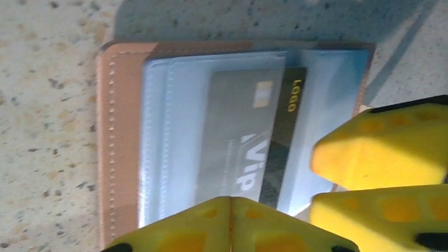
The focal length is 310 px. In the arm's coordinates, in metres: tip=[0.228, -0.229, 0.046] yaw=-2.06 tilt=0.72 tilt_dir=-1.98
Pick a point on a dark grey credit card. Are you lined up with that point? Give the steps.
Dark grey credit card: pixel (243, 97)
Going straight down, the gripper lands at: (182, 171)
Offset right in the picture ≈ 0.028 m
Offset up in the picture ≈ 0.023 m
Picture right, in the arm's axes = (cos(yaw), sin(yaw)) = (cos(-2.06), sin(-2.06)) = (-0.470, -0.883)
Picture up, in the arm's axes = (-sin(yaw), cos(yaw)) = (0.883, -0.470)
Move = offset right × picture right + offset up × picture up = 0.028 × (-0.470, -0.883) + 0.023 × (0.883, -0.470) = (0.007, -0.036) m
New position = tip + move = (0.228, -0.229) + (0.007, -0.036) = (0.235, -0.265) m
Distance to move = √(0.007² + (-0.036)²) = 0.037 m
Lined up (within 0.02 m)? 0.037 ≥ 0.02, so no
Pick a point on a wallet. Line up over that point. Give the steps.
Wallet: pixel (205, 120)
Going straight down, the gripper lands at: (182, 171)
Offset right in the picture ≈ 0.011 m
Offset up in the picture ≈ 0.018 m
Picture right, in the arm's axes = (cos(yaw), sin(yaw)) = (cos(-2.06), sin(-2.06)) = (-0.470, -0.883)
Picture up, in the arm's axes = (-sin(yaw), cos(yaw)) = (0.883, -0.470)
Move = offset right × picture right + offset up × picture up = 0.011 × (-0.470, -0.883) + 0.018 × (0.883, -0.470) = (0.011, -0.018) m
New position = tip + move = (0.228, -0.229) + (0.011, -0.018) = (0.239, -0.247) m
Distance to move = √(0.011² + (-0.018)²) = 0.021 m
Lined up already (within 0.02 m)? 0.021 ≥ 0.02, so no
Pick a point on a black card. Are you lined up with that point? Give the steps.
Black card: pixel (295, 76)
Going straight down, the gripper lands at: (182, 171)
Offset right in the picture ≈ 0.057 m
Offset up in the picture ≈ 0.025 m
Picture right, in the arm's axes = (cos(yaw), sin(yaw)) = (cos(-2.06), sin(-2.06)) = (-0.470, -0.883)
Picture up, in the arm's axes = (-sin(yaw), cos(yaw)) = (0.883, -0.470)
Move = offset right × picture right + offset up × picture up = 0.057 × (-0.470, -0.883) + 0.025 × (0.883, -0.470) = (-0.005, -0.062) m
New position = tip + move = (0.228, -0.229) + (-0.005, -0.062) = (0.223, -0.291) m
Distance to move = √((-0.005)² + (-0.062)²) = 0.062 m
Lined up (within 0.02 m)? 0.062 ≥ 0.02, so no
